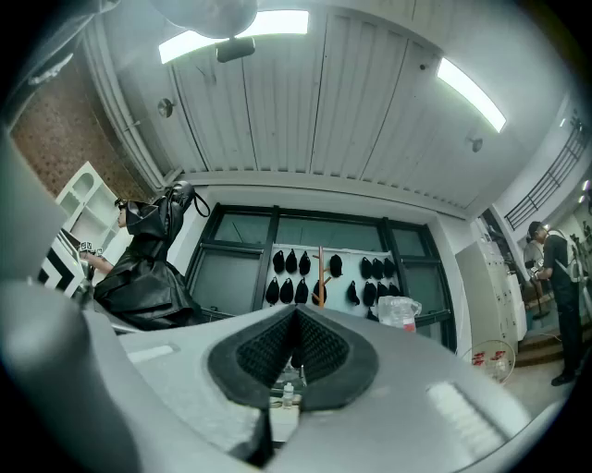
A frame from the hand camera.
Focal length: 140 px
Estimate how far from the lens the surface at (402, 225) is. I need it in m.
2.004
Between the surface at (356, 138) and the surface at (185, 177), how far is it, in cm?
239.3
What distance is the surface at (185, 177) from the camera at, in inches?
67.3
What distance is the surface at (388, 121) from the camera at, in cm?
106.5
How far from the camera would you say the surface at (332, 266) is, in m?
1.534
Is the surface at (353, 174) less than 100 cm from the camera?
no
